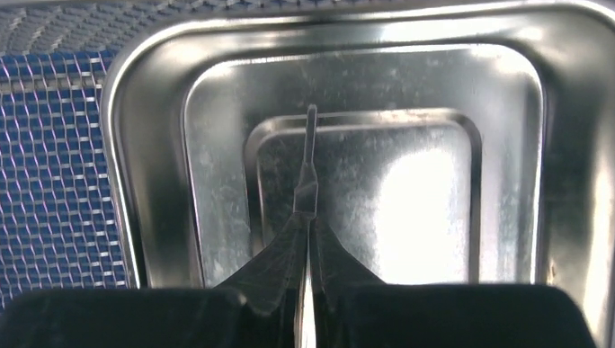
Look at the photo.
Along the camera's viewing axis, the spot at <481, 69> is 14.8 cm out.
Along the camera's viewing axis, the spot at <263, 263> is 9.6 cm out.
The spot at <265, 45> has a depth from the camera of 14.5 cm.
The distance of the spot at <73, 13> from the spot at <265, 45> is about 6.3 cm.
